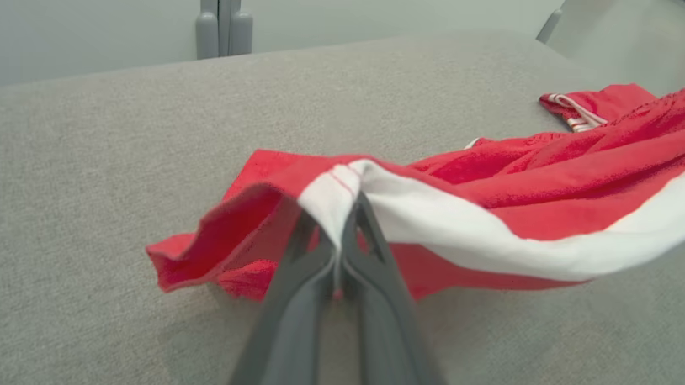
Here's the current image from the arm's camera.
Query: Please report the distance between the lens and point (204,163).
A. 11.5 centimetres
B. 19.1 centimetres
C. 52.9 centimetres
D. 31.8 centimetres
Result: D
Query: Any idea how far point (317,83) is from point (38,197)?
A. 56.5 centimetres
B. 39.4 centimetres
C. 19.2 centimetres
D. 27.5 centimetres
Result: D
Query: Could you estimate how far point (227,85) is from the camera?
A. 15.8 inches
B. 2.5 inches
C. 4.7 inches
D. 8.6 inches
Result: A
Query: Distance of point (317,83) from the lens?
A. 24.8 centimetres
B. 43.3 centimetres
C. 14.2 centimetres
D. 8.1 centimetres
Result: B
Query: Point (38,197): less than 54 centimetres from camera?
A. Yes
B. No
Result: A
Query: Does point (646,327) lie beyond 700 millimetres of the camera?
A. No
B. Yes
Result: A
